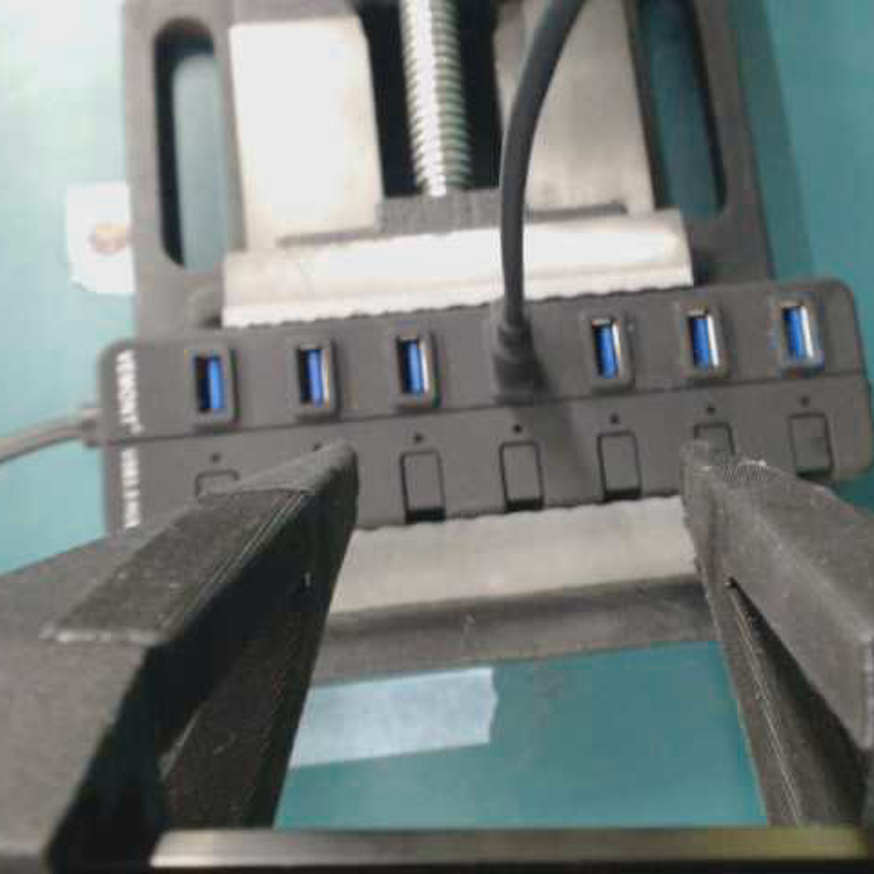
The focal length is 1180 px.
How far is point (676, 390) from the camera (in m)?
0.250
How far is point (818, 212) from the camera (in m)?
0.318
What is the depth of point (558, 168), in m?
0.285
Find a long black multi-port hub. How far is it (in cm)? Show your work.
Pixel: (749, 368)
Edge pixels: (106, 445), (866, 376)
Apparent size = sqrt((866 - 106)^2 + (445 - 376)^2) = 763 px
True size: about 15.9 cm
Distance from the camera = focal length * true size / apparent size = 1180 * 15.9 / 763 = 24.6 cm
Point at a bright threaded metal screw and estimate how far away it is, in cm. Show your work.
Pixel: (437, 126)
Edge pixels: (408, 99), (462, 94)
Apparent size = sqrt((462 - 408)^2 + (99 - 94)^2) = 54 px
True size: about 1.3 cm
Distance from the camera = focal length * true size / apparent size = 1180 * 1.3 / 54 = 28.4 cm
